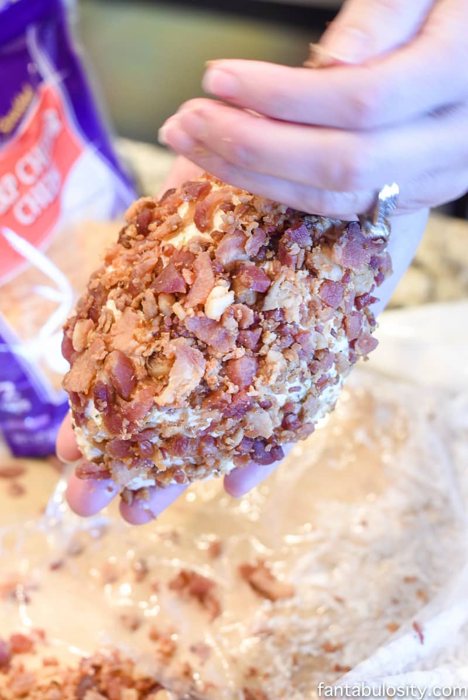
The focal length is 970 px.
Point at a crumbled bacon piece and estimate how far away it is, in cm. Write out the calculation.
Pixel: (182, 372)
Opposite edges: (170, 403), (191, 345)
Size in the image = √((191 - 170)² + (403 - 345)²) = 62 px
Actual size ≈ 1.9 cm
Depth = focal length × actual size / size in the image = 970 × 1.9 / 62 = 29.7 cm
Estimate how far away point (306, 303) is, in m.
0.310
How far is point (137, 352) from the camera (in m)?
0.307
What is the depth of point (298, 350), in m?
0.310
